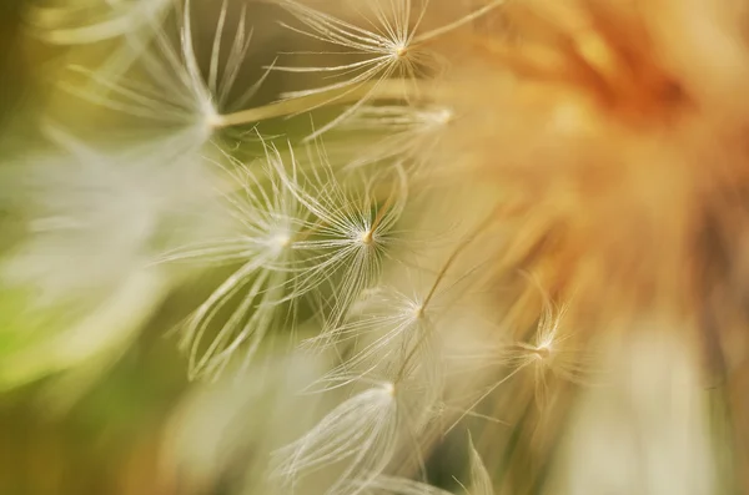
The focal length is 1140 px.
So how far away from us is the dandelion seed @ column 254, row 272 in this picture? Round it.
5 cm
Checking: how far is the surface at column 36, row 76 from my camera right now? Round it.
5 cm
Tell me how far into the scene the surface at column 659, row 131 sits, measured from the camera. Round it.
6 cm
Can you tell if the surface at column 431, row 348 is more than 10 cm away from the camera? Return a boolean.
false
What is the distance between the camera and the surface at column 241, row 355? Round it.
6 cm
